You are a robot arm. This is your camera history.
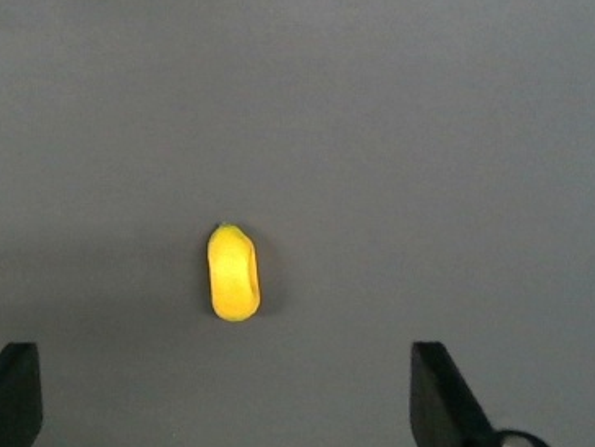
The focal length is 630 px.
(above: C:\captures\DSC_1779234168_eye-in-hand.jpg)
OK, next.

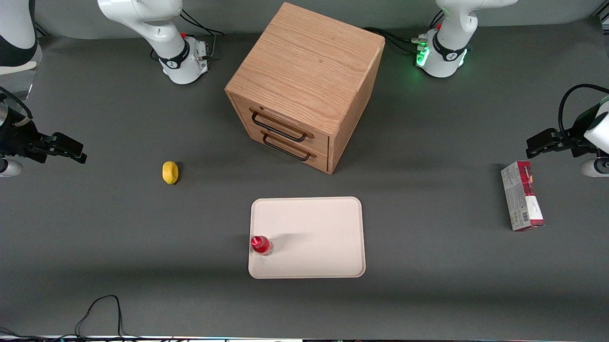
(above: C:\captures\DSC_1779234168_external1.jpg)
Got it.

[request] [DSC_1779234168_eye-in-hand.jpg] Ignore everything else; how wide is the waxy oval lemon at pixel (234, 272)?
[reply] ~0.044 meters
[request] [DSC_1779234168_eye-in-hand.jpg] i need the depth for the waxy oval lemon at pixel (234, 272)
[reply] ~0.537 meters
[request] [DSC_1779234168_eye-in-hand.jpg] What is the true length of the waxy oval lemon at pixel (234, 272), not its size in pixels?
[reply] ~0.087 meters
